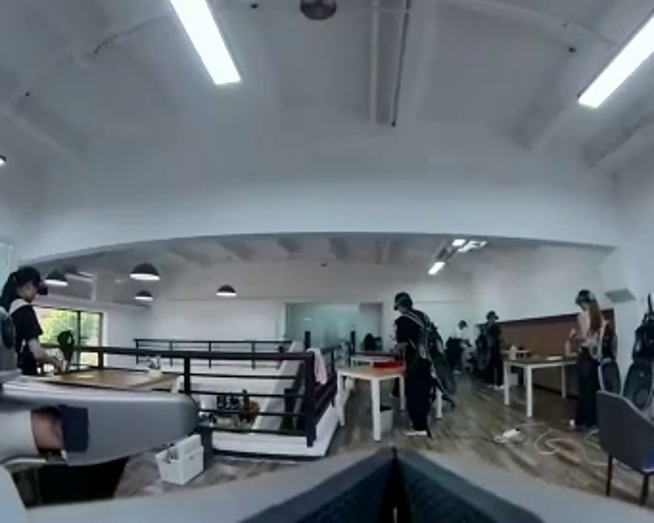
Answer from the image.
<question>What depth does the camera see the surface at (449, 106) at, in meters? Answer in a sentence.</question>
<answer>From the viewpoint of this photo, the surface at (449, 106) is 2.8 m away.</answer>
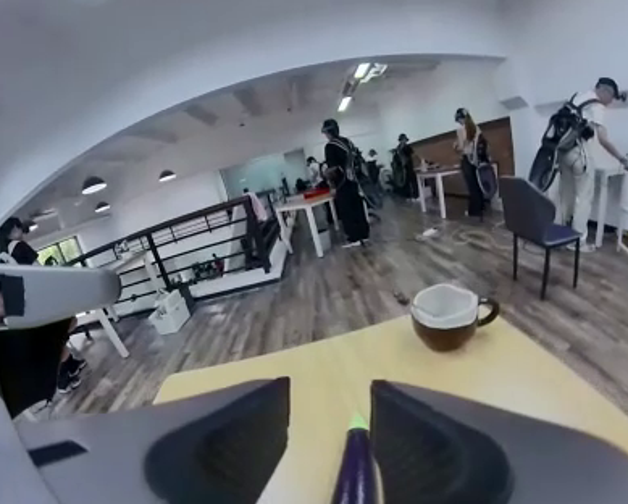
<question>What depth does the camera see the surface at (483, 238) at, in meters? Answer in a sentence.</question>
<answer>From the viewpoint of this photo, the surface at (483, 238) is 2.5 m away.</answer>
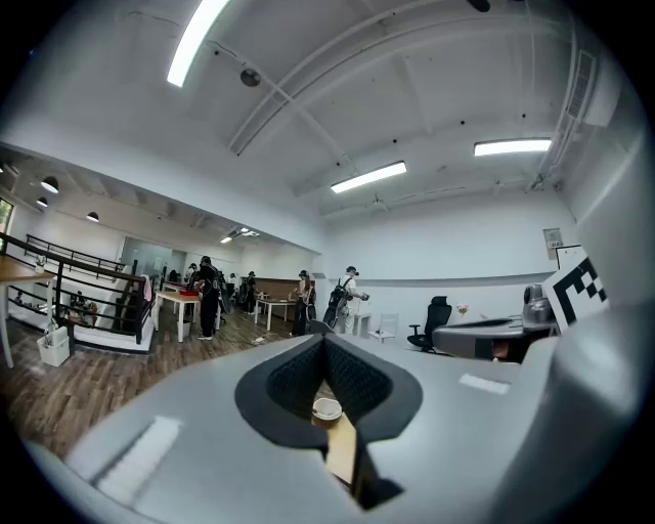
<question>What depth does the camera see the surface at (311, 176) at, in meters? Answer in a sentence.</question>
<answer>From the viewpoint of this photo, the surface at (311, 176) is 3.2 m away.</answer>
